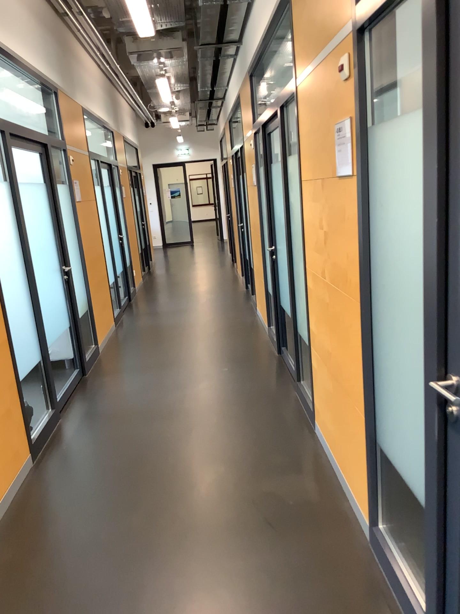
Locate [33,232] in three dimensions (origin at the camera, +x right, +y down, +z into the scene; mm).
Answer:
(-1401, -484, 3643)

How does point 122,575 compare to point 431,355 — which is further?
point 122,575

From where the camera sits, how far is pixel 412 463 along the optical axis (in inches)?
65.6

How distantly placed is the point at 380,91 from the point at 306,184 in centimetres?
60

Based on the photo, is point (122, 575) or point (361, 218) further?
point (122, 575)

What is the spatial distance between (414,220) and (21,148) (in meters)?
2.90

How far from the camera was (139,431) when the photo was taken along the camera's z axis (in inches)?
137

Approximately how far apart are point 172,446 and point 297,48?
2.37m

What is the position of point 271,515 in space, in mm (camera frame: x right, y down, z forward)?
(203, 1047, 2473)

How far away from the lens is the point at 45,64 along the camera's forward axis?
424cm

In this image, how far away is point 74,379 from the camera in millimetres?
4348

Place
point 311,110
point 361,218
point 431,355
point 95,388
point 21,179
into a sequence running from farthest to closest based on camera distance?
point 95,388 > point 21,179 > point 311,110 > point 361,218 > point 431,355

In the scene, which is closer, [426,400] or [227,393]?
[426,400]

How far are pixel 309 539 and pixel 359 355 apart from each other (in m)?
0.88

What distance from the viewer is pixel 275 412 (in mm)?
3604

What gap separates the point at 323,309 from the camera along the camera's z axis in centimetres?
267

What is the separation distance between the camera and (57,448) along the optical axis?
331cm

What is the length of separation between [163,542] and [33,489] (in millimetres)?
950

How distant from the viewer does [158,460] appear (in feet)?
10.1

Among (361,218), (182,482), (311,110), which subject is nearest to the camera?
(361,218)

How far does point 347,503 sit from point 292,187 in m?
2.44

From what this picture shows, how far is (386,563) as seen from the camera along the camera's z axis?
2.08 meters

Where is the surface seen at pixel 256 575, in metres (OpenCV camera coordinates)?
(0.11, 1.14, 2.10)
